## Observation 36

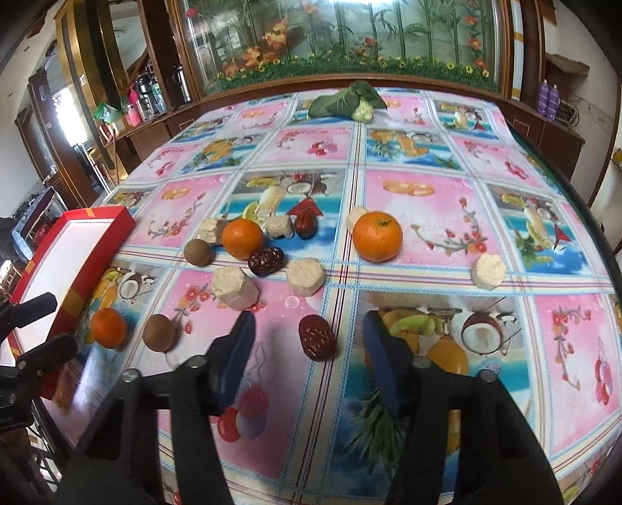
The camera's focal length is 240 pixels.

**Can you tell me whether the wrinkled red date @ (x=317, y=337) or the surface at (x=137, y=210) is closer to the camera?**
The wrinkled red date @ (x=317, y=337) sits closer.

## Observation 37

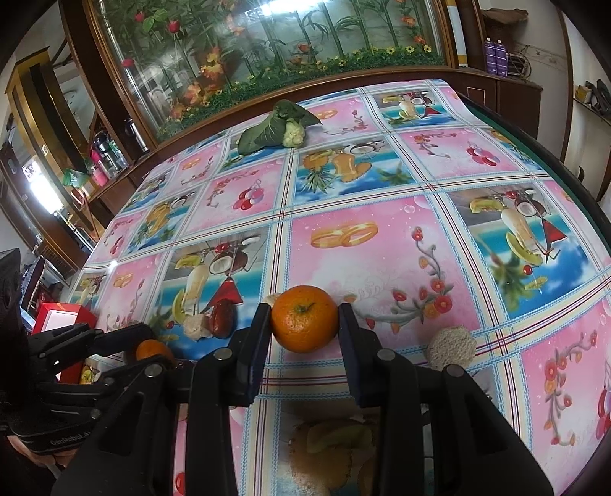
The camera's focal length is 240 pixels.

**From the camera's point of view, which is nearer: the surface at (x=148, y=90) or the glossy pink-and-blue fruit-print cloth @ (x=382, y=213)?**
The glossy pink-and-blue fruit-print cloth @ (x=382, y=213) is closer to the camera.

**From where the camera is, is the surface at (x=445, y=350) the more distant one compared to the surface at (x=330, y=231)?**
no

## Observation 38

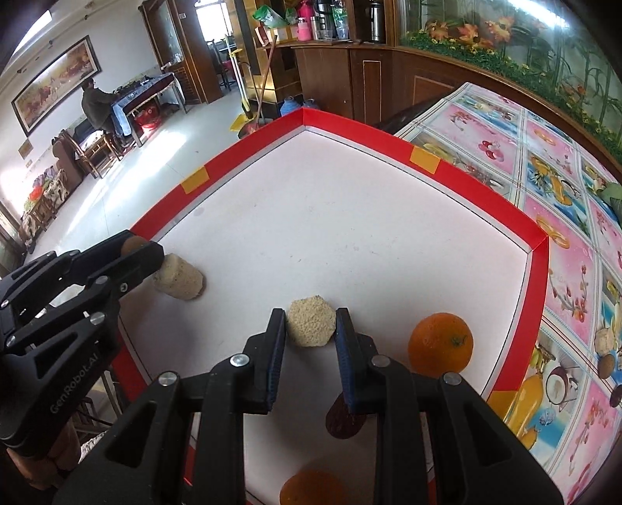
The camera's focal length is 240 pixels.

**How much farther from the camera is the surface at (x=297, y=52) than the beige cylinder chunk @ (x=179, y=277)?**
Roughly 974 mm.

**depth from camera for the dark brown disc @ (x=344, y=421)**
Around 90 mm.

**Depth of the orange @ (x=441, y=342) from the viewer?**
It's about 90 mm away.

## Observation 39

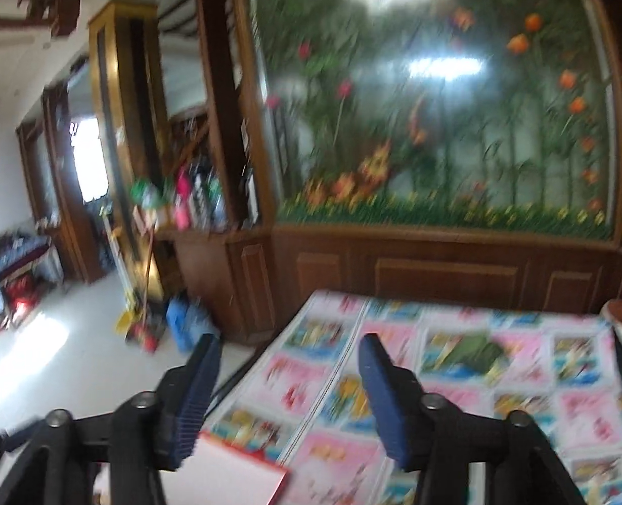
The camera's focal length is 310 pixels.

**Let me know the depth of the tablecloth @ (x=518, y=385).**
Estimated at 436 mm.

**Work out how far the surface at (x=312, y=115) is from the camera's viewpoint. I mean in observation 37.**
It's 317 mm away.

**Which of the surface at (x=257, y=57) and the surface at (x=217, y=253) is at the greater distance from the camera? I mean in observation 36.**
That would be the surface at (x=257, y=57).

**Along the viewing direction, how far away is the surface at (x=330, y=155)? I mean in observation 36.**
279 mm, roughly.

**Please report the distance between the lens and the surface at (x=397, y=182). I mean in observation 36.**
It's 225 mm away.

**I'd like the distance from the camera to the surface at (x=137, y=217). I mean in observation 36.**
Its depth is about 265 mm.

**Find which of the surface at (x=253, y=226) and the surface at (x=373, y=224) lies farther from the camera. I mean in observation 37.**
The surface at (x=253, y=226) is deeper.

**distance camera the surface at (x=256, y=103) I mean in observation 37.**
976 mm, roughly.

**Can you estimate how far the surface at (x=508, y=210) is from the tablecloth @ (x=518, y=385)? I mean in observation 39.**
approx 978 mm

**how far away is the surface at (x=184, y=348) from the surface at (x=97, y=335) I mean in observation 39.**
My estimate is 962 mm.

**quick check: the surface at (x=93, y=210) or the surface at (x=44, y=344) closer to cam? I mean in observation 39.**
The nearer one is the surface at (x=44, y=344).

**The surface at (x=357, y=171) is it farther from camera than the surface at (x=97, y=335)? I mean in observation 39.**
no

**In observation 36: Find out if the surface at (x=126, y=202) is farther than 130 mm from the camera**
yes

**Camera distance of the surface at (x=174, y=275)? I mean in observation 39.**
About 2155 mm from the camera.

